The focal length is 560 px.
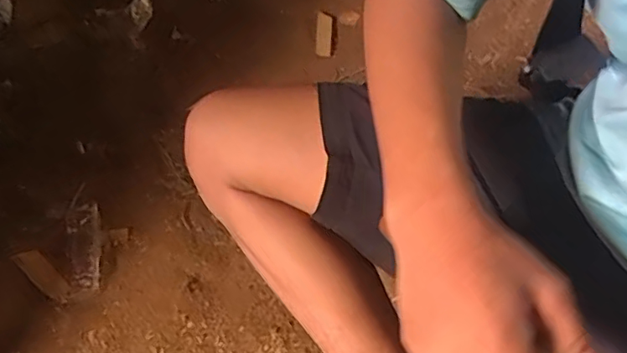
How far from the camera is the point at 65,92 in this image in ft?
3.009

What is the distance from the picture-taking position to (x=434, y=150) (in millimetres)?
315

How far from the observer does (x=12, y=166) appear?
74.4 cm

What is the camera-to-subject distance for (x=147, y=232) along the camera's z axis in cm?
69.9

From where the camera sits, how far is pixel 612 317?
0.366 meters

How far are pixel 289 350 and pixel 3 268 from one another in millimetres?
392

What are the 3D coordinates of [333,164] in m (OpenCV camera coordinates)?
(0.016, -0.009, 0.456)

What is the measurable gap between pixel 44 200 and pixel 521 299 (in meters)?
0.648

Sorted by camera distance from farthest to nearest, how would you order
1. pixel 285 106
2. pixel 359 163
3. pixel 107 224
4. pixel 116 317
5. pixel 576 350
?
pixel 107 224 → pixel 116 317 → pixel 285 106 → pixel 359 163 → pixel 576 350

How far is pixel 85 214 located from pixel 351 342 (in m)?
0.422

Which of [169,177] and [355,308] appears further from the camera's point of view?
[169,177]

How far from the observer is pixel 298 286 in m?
0.490

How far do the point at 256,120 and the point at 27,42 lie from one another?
0.631m

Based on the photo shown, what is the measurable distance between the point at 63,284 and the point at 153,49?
42.1cm

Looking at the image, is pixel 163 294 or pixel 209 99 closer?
pixel 209 99

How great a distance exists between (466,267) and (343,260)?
22.7 cm

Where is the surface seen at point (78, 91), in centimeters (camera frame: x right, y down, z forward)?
(-39.8, -14.3, 93.8)

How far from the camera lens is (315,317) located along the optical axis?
19.22 inches

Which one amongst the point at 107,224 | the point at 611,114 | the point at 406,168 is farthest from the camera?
the point at 107,224

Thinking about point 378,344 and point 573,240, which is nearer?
point 573,240

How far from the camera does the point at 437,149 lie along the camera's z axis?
1.035 feet

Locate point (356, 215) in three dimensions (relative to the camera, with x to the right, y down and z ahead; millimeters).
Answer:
(34, 31, 446)

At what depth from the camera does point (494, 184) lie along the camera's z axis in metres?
0.422
